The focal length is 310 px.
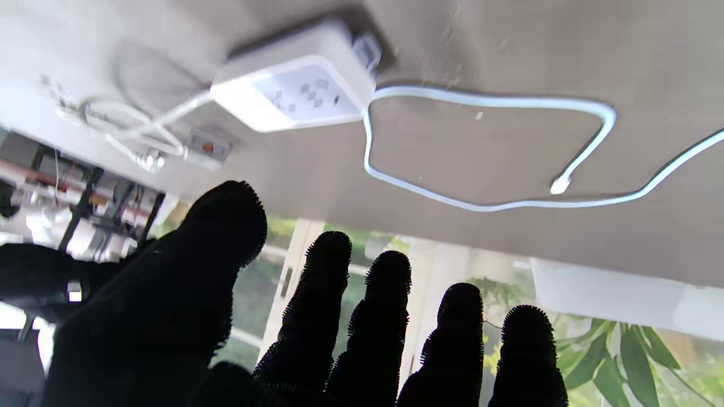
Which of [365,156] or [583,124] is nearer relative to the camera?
[583,124]

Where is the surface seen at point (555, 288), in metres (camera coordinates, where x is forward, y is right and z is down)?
(0.458, 0.300, 0.107)

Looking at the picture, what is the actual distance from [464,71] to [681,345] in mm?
482

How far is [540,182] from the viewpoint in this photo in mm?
267

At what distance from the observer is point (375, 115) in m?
0.243

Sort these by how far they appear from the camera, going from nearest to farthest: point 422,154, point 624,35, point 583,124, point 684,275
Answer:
point 624,35 → point 583,124 → point 422,154 → point 684,275

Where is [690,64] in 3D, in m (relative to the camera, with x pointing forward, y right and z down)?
(0.129, 0.144, -0.065)

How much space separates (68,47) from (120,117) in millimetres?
152

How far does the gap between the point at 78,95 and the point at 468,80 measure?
48.9 cm

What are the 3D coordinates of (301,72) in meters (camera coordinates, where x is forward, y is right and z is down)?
(0.170, -0.029, -0.079)

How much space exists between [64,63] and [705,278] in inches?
29.96

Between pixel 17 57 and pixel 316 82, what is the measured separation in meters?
0.403

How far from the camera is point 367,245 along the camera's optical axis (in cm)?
61.5

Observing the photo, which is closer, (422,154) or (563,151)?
(563,151)

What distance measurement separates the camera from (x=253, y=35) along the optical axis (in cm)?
19.6

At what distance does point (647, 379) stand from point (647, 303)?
96 millimetres

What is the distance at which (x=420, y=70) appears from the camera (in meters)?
0.182

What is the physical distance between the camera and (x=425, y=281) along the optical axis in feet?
1.793

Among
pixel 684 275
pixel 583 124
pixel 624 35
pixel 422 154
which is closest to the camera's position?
pixel 624 35

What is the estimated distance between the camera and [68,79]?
1.165 ft

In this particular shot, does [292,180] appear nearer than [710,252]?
No

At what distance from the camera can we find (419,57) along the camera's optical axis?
17.3 cm

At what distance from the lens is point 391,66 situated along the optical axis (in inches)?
7.33
